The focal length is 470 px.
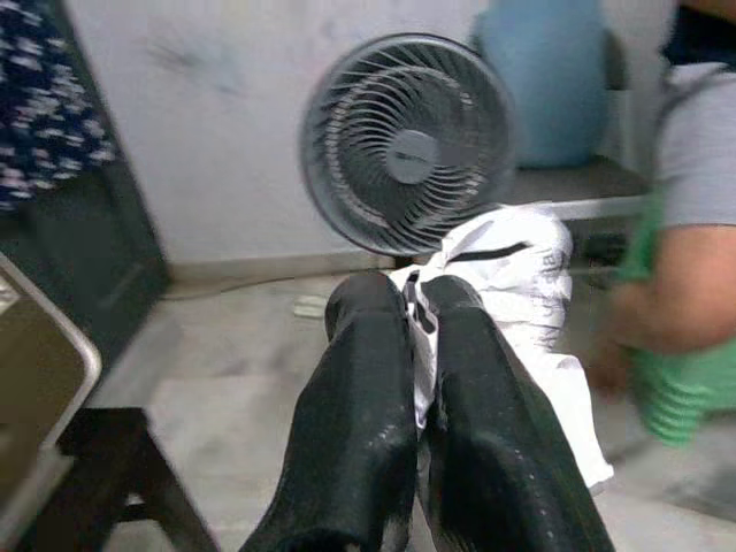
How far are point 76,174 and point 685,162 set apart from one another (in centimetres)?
121.4

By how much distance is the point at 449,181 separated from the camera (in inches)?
21.73

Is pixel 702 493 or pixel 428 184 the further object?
pixel 702 493

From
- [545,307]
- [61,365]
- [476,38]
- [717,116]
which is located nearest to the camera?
[545,307]

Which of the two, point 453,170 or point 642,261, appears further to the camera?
point 642,261

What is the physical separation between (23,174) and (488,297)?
1124 mm

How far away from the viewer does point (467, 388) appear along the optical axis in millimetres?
63

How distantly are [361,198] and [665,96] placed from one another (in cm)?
56.6

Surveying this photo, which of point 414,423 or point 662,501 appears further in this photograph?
point 662,501

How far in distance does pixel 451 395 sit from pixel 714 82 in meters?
0.830

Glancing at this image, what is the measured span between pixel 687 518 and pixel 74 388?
965mm

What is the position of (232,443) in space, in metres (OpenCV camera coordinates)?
(-0.295, 0.376, 1.011)

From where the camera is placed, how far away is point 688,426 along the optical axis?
0.875 metres

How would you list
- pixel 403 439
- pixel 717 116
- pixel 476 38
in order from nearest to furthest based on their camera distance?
pixel 403 439 < pixel 717 116 < pixel 476 38

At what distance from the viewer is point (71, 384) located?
47.6 centimetres

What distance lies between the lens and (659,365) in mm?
867

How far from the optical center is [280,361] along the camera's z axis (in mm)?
1208

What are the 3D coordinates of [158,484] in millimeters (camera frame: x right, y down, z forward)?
(-280, 285, 617)

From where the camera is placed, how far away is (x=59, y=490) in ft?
1.624

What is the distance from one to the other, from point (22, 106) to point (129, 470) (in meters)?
0.841

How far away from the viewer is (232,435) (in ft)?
3.375

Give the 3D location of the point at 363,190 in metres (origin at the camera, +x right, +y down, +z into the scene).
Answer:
(-0.006, -0.096, 0.560)

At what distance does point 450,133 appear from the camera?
0.532 meters
